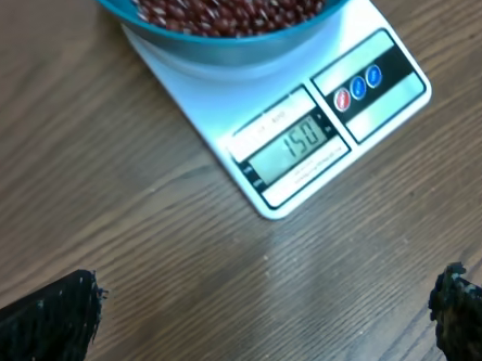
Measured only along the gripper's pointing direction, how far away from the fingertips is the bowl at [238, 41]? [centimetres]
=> Roughly 8.6 cm.
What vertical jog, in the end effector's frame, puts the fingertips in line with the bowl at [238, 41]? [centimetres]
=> Up 5.4 cm.
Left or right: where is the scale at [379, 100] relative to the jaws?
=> Right.
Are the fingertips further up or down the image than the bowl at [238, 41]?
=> Down.
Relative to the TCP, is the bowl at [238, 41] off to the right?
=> No.
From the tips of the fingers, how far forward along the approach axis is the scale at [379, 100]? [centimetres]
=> Roughly 16.8 cm.
